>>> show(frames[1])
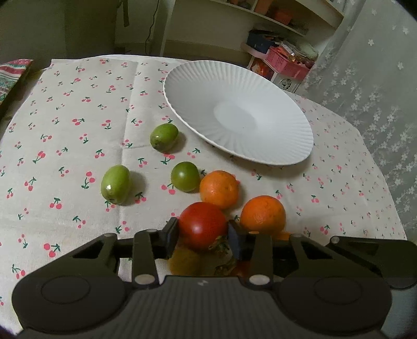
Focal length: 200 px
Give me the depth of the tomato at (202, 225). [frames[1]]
about 132 mm

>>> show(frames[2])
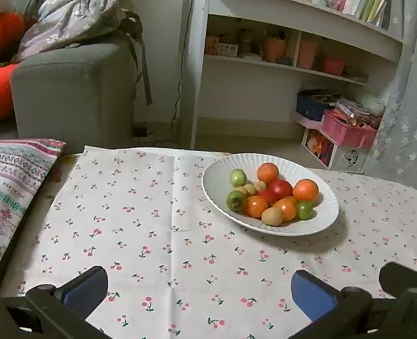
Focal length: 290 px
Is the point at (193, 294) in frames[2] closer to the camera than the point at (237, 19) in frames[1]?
yes

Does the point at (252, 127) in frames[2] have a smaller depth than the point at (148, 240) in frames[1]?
no

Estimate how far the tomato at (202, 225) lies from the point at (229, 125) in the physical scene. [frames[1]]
about 160 mm

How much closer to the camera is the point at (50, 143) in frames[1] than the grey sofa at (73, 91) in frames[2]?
304 mm

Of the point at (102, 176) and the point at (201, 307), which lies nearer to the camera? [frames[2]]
the point at (201, 307)

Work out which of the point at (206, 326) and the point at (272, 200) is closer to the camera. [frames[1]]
the point at (206, 326)

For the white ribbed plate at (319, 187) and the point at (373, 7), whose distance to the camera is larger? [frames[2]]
the point at (373, 7)

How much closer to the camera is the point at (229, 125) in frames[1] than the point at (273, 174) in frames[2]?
206 mm

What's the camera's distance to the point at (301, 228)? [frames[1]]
about 201 mm

